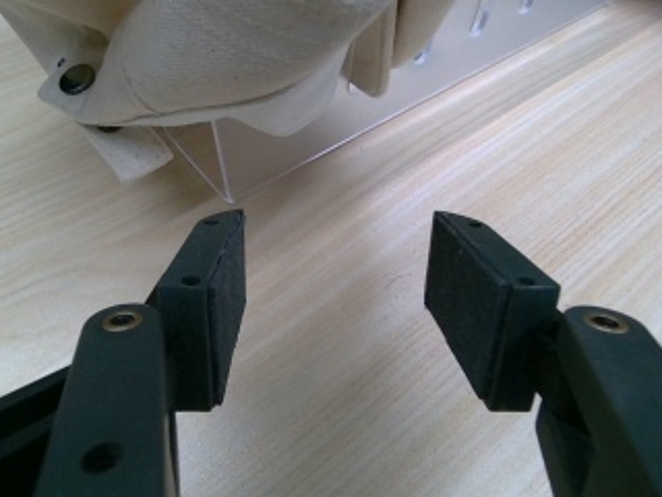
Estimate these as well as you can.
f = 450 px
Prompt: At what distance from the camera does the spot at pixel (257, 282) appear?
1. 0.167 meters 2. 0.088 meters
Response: 1. 0.167 meters

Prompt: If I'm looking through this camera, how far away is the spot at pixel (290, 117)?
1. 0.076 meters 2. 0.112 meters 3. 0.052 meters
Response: 2. 0.112 meters

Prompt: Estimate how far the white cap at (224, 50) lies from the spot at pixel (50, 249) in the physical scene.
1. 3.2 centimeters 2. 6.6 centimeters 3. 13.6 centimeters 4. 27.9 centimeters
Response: 3. 13.6 centimeters

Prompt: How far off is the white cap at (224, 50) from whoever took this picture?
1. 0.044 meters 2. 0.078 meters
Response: 2. 0.078 meters

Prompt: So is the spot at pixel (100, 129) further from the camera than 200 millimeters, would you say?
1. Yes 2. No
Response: 2. No

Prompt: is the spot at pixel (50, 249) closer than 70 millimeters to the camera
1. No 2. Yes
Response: 1. No

